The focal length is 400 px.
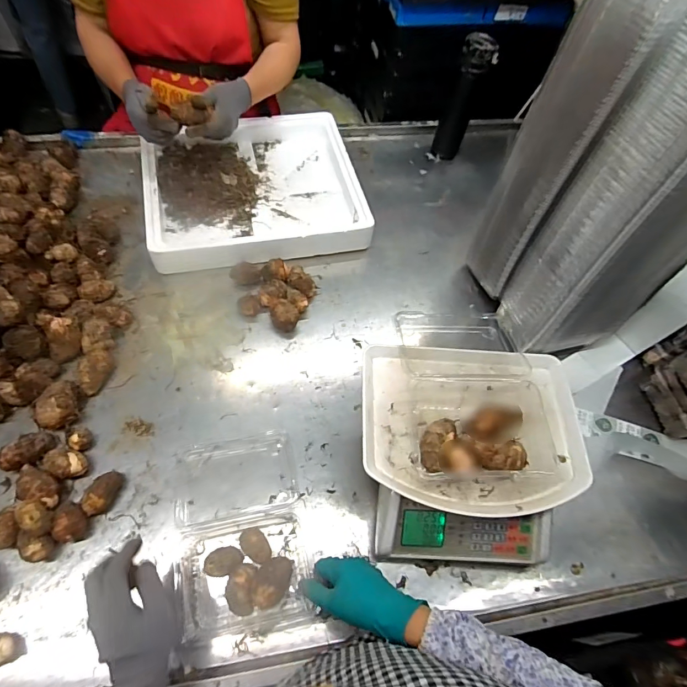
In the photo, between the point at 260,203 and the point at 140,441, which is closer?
the point at 140,441

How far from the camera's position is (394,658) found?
1.025 ft

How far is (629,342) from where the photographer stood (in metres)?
0.778

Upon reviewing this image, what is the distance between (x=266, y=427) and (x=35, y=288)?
0.456 meters

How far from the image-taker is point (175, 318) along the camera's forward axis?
0.710m

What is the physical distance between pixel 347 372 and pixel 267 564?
1.124 feet

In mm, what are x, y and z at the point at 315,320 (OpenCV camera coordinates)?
(-57, -39, 763)

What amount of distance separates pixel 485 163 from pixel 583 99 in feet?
1.905

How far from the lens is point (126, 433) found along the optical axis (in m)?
0.597

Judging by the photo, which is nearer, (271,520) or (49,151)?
(271,520)

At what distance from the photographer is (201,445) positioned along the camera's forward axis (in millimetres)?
592

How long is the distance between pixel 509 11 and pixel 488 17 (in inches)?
1.99

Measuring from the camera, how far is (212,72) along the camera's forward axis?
36.42 inches

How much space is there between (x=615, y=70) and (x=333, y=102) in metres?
0.974

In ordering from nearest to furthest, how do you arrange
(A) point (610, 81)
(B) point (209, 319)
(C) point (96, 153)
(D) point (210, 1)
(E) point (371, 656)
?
(E) point (371, 656)
(A) point (610, 81)
(B) point (209, 319)
(D) point (210, 1)
(C) point (96, 153)

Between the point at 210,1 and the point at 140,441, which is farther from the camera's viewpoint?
the point at 210,1

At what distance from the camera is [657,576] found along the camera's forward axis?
576mm

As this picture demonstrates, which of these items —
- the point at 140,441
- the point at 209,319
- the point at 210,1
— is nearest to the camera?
the point at 140,441

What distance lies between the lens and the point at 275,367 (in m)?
0.696

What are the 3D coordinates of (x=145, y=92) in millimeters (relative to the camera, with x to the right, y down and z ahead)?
(-375, -463, 768)

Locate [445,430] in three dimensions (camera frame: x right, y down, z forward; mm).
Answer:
(128, 115, 507)

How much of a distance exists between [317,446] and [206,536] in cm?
21.2

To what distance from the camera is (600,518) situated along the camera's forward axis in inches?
24.27
